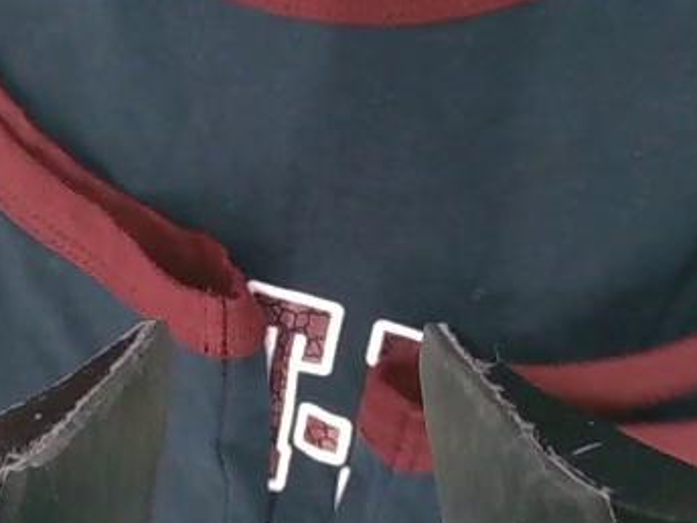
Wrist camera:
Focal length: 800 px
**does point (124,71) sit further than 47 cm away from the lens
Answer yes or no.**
No

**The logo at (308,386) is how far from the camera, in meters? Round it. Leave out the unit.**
0.21

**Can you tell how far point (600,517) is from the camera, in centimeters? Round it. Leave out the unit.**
7

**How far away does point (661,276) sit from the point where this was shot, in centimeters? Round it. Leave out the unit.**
19

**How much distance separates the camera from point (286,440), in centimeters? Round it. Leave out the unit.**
21

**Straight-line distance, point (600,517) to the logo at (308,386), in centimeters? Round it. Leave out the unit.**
14

